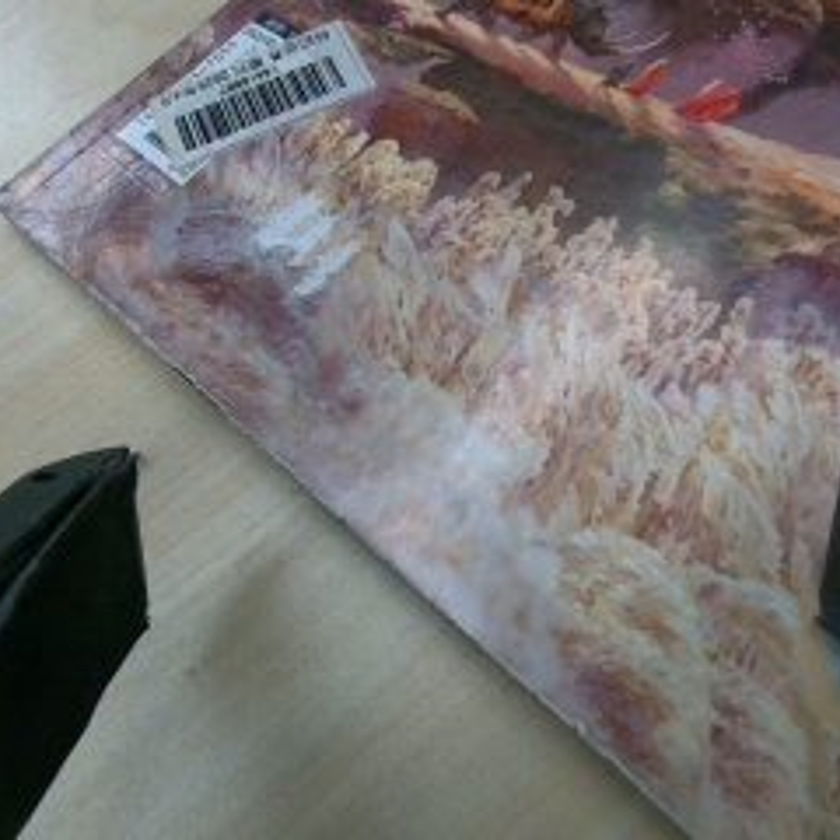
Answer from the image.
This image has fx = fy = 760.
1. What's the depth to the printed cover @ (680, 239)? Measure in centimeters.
It's about 11.2cm away.
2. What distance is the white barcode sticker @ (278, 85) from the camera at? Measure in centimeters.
Looks like 15.1cm.
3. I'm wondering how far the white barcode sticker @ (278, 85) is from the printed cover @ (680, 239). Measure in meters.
Looks like 0.087m.
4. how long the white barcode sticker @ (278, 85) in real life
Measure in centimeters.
It measures roughly 4.3cm.
